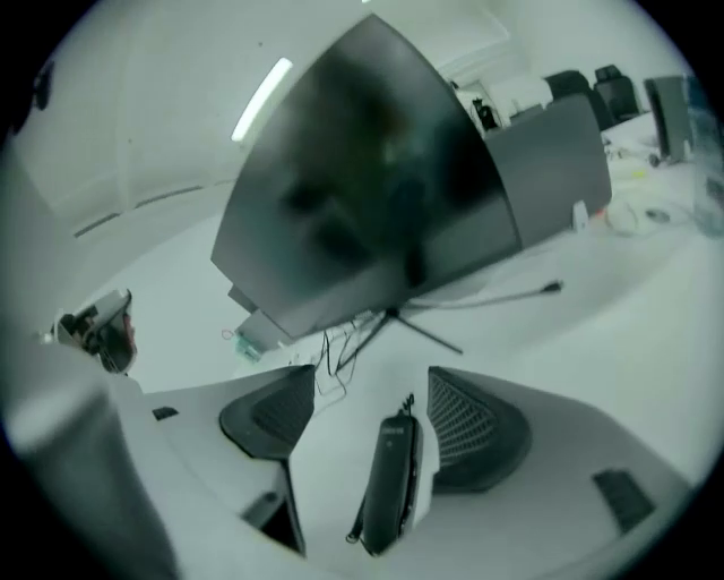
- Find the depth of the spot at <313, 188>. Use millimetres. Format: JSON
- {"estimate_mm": 221}
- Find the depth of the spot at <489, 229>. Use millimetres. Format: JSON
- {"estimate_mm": 198}
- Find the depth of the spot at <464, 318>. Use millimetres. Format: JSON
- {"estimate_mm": 310}
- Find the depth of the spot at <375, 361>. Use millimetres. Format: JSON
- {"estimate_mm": 383}
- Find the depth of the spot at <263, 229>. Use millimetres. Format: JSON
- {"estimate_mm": 286}
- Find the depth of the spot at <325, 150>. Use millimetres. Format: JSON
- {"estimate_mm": 185}
